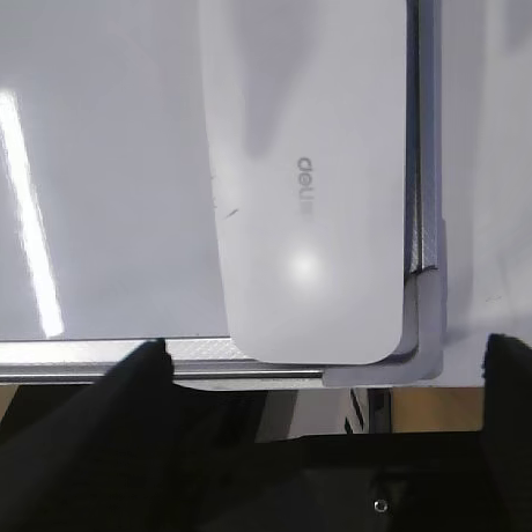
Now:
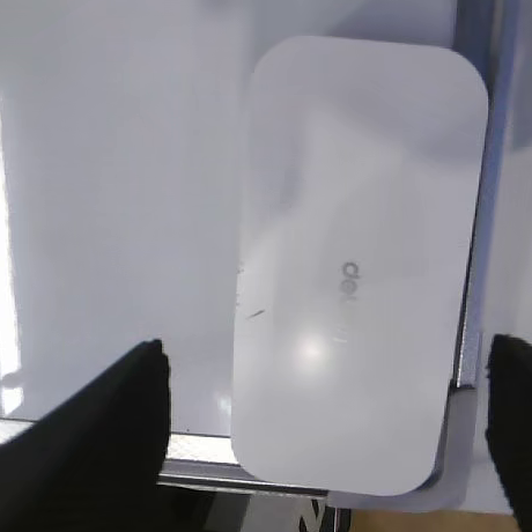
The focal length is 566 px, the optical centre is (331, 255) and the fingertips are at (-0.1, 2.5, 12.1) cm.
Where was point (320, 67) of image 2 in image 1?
out of view
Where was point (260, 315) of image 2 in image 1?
[235, 214]
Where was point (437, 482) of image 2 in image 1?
[415, 357]
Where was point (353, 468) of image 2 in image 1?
[334, 342]
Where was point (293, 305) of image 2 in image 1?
[261, 202]
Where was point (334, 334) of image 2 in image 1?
[300, 225]
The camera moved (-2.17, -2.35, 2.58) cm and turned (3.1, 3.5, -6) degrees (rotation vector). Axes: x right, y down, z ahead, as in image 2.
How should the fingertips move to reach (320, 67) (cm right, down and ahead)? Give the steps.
Same point in image 1: out of view, so can't triangulate
Estimated depth ≈ 15.0 cm
Right of the camera = (x - centre x) × depth / focal length = (320 - 331) × 15.0 / 566 = -0.3 cm
Down from the camera = (y - centre y) × depth / focal length = (67 - 255) × 15.0 / 566 = -5.0 cm
From the fingertips = (right, down, depth) - fingertips = (-0.3, -5.0, 15.0) - (-0.1, 2.5, 12.1) = (-0.2, -7.5, 2.9) cm
Between the fingers? no
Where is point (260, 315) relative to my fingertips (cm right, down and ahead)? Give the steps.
Same point in image 1: (235, 214)
Lens distortion: small
With the camera's turn undone = (235, 214) rotated by (-3.1, -3.5, 6) degrees = (203, 233)
Disparity in y = 233 - 315 = -82 px
Pixels from centre = 233 - 255 = -22 px
Depth = (focal length × move down - pixels from centre × move ahead) / disparity = (566 × (-2.35) - (-22) × 2.58) / (-82) = (-1330.1 - (-56.76)) / (-82) = -1273.34 / (-82) = 15.5 cm
Right of the camera = (x - centre x) × depth / focal length = (260 - 331) × 15.5 / 566 = -1.9 cm
Down from the camera = (y - centre y) × depth / focal length = (315 - 255) × 15.5 / 566 = 1.6 cm
From the fingertips = (right, down, depth) - fingertips = (-1.9, 1.6, 15.5) - (-0.1, 2.5, 12.1) = (-1.8, -0.9, 3.4) cm
Between the fingers? no
